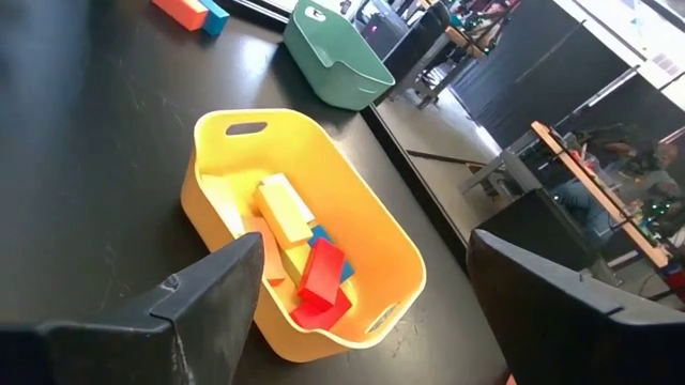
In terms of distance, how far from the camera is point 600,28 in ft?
11.547

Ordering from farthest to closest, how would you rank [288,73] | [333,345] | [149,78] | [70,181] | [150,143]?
[288,73] → [149,78] → [150,143] → [70,181] → [333,345]

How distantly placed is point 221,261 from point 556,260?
2741 mm

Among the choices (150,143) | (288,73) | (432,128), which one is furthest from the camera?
(432,128)

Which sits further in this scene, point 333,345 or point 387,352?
point 387,352

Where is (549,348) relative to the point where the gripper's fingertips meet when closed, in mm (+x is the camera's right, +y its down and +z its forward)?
(34, 15, -35)

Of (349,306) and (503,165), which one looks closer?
(349,306)

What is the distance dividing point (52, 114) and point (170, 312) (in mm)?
298

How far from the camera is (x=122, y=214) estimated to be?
25.7cm

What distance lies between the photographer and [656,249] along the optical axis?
231.5 cm

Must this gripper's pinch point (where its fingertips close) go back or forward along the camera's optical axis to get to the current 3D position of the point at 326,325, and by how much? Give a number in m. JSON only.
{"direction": "forward", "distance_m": 0.178}

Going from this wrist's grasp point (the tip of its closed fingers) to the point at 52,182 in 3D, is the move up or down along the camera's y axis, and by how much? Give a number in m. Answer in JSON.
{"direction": "up", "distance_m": 0.026}

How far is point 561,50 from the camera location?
12.260 ft

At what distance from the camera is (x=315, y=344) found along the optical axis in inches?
8.83

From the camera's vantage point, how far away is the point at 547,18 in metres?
3.836

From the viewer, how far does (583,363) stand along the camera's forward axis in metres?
0.066

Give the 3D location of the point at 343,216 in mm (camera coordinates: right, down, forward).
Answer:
(0, 24, 354)

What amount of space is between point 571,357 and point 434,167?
10.257 ft

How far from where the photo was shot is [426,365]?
0.362 meters

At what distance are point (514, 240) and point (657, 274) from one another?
1118 millimetres

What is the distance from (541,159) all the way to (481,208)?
636 mm

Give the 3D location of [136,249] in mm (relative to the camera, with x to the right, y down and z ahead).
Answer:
(-147, 40, 248)

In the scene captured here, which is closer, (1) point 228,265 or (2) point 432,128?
(1) point 228,265

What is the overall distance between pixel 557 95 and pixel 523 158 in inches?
52.96

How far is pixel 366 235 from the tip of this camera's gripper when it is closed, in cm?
23.6

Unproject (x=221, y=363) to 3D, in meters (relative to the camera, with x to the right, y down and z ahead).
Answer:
(-0.026, 0.036, 0.075)

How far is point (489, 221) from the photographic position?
2.741 meters
